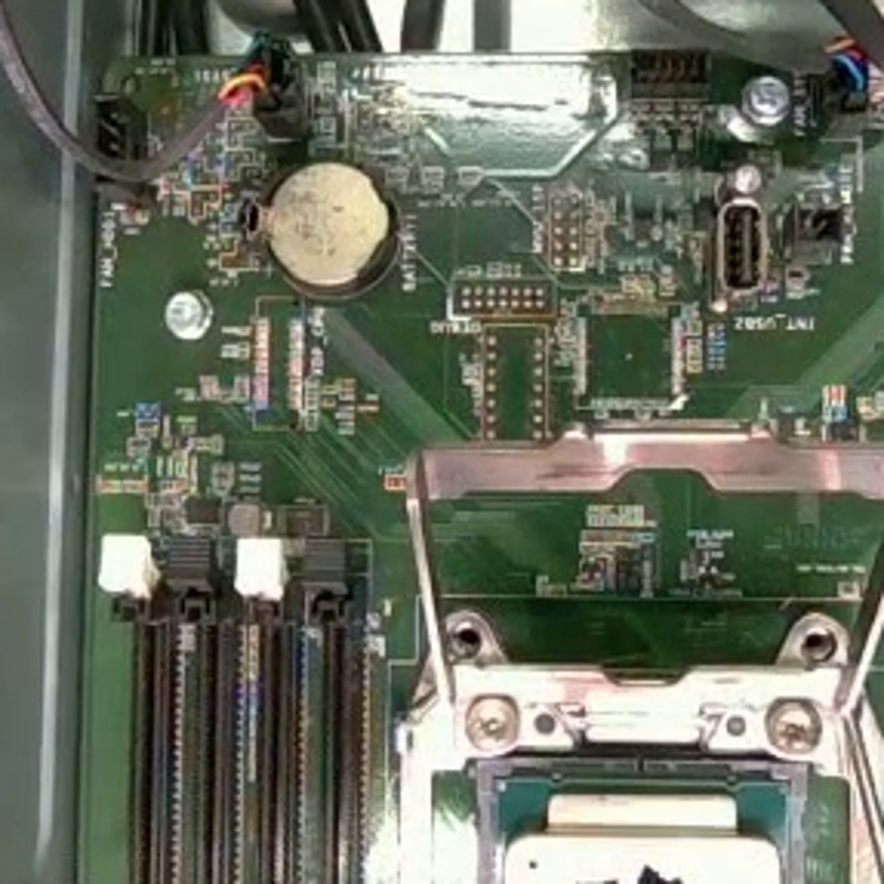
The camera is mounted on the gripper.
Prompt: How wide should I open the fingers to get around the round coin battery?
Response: 0.023 meters

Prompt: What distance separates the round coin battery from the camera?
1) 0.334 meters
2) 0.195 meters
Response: 2) 0.195 meters

